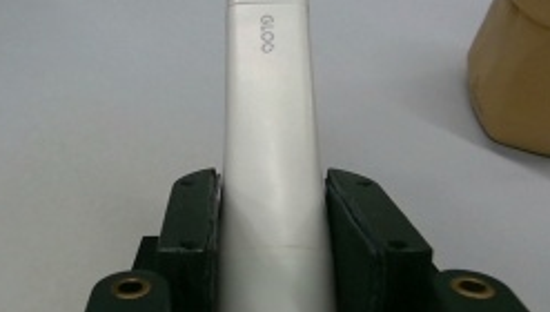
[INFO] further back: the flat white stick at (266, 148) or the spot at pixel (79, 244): the spot at pixel (79, 244)
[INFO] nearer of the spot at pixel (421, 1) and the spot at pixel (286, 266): the spot at pixel (286, 266)
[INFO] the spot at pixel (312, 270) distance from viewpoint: 7.7 centimeters
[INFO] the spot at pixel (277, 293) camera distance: 7.5 centimeters
